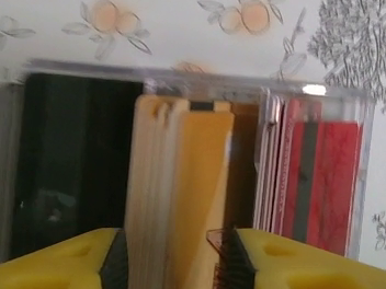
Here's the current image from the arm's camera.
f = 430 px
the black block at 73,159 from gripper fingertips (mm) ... 35
